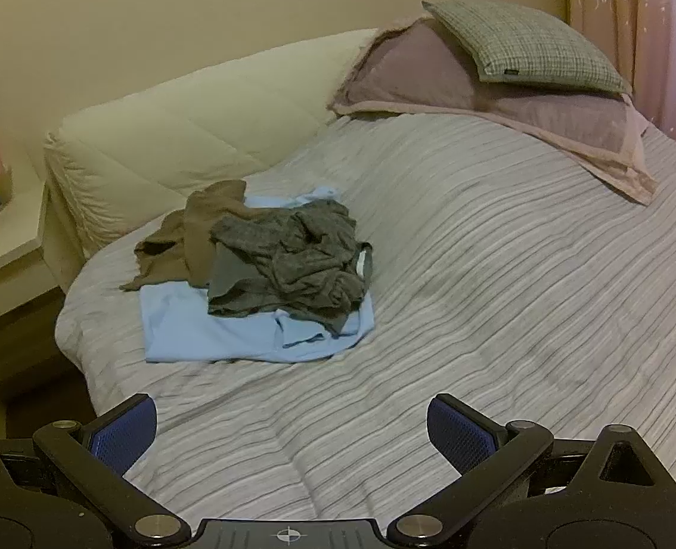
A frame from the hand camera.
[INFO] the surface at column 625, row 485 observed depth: 6 centimetres
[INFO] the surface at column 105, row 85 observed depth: 110 centimetres
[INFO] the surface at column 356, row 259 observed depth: 69 centimetres
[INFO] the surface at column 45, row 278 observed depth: 105 centimetres
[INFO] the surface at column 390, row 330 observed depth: 59 centimetres
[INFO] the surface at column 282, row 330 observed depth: 63 centimetres
